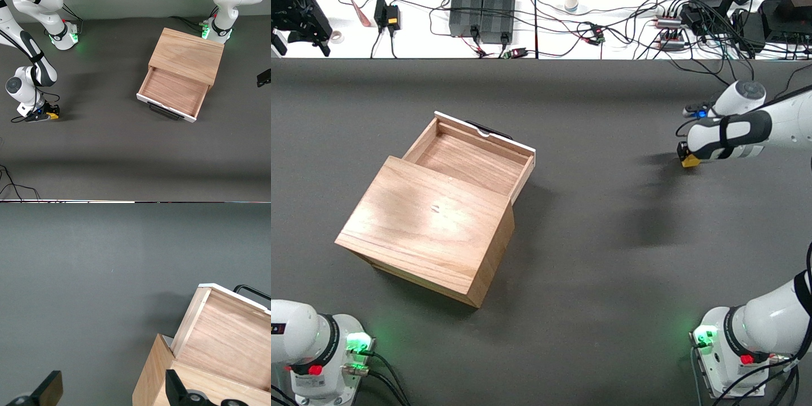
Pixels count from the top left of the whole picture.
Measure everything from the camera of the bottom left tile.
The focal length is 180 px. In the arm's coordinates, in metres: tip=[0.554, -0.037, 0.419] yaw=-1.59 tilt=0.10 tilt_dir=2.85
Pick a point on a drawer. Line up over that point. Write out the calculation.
Drawer: at (225, 335)
Going straight down, the gripper lands at: (126, 309)
Gap right in the image ≈ 0.274 m
Gap up in the image ≈ -0.060 m
Image right, in the arm's axes = (cos(yaw), sin(yaw)) = (cos(-1.59), sin(-1.59)) = (-0.019, -1.000)
Image up, in the arm's axes = (-sin(yaw), cos(yaw)) = (1.000, -0.019)
Move = gap right × image right + gap up × image up = 0.274 × (-0.019, -1.000) + (-0.060) × (1.000, -0.019) = (-0.065, -0.273) m
Goal = tip + move = (0.554, -0.037) + (-0.065, -0.273) = (0.489, -0.310) m
Distance to move = √((-0.065)² + (-0.273)²) = 0.281 m
Lined up to begin with (within 0.02 m)? 0.281 ≥ 0.02, so no
